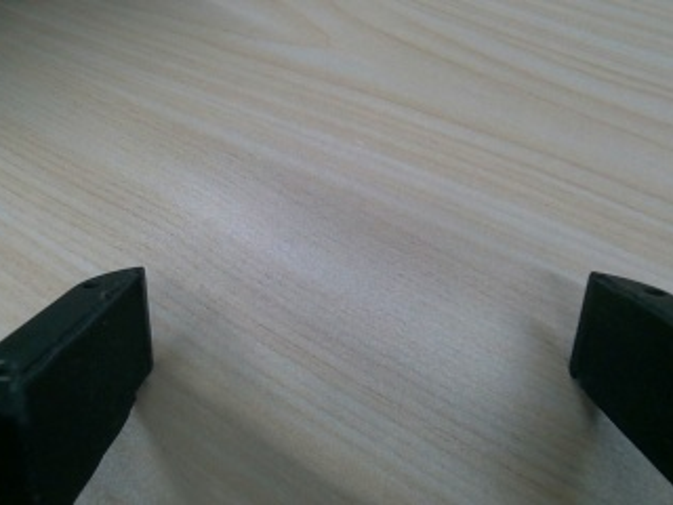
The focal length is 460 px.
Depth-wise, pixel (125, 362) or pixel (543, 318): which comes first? pixel (125, 362)
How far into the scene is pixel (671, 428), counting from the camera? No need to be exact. approx. 3 inches
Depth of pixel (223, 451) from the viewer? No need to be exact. approx. 4 inches
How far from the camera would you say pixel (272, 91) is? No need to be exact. approx. 5 inches
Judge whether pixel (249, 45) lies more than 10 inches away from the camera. no
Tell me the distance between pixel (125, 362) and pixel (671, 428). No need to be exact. approx. 3 inches
